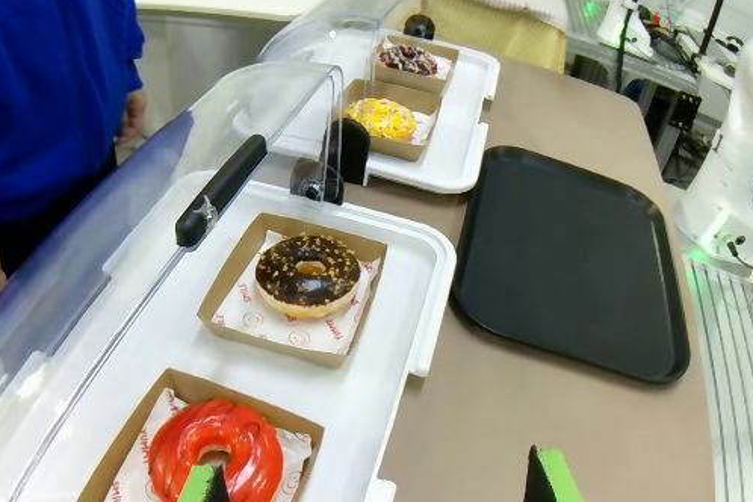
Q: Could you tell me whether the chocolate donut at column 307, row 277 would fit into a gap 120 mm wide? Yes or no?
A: yes
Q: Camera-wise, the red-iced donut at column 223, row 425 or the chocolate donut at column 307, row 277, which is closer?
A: the red-iced donut
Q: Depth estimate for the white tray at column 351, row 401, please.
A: approximately 432 mm
